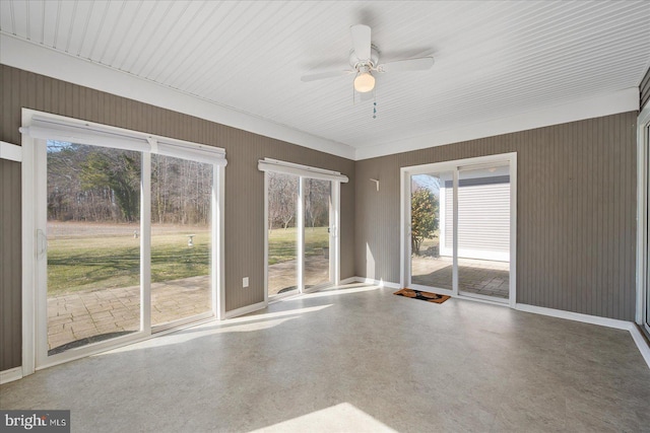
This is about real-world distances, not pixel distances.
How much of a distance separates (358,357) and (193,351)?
62.6 inches

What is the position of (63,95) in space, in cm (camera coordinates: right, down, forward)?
(-232, -107, 242)

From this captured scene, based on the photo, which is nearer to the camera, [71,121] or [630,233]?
[71,121]

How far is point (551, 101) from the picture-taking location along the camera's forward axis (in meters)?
3.41

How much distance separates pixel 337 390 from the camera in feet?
6.72

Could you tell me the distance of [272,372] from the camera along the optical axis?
2293mm

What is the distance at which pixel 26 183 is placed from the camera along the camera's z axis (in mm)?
2250

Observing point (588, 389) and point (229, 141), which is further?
point (229, 141)

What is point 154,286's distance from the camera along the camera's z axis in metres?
3.00

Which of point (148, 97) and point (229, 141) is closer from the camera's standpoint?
point (148, 97)

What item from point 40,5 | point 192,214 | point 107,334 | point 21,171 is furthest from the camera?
point 192,214

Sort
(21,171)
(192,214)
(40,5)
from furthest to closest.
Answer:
(192,214) > (21,171) > (40,5)

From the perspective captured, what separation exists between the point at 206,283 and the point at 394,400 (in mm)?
2577

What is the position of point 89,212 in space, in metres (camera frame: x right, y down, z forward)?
(-2.25, -0.04, 2.61)

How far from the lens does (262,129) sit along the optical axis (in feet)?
13.1

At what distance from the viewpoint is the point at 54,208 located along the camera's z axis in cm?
243

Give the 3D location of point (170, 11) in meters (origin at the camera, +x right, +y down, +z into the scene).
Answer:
(-1.07, -1.42, 1.89)

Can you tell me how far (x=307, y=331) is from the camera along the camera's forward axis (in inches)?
123

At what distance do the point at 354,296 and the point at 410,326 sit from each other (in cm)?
133

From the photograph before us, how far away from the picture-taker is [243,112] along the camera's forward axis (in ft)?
12.2

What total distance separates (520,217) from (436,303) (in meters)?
1.70

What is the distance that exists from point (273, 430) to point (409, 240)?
3895 mm

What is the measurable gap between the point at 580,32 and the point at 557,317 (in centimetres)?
321
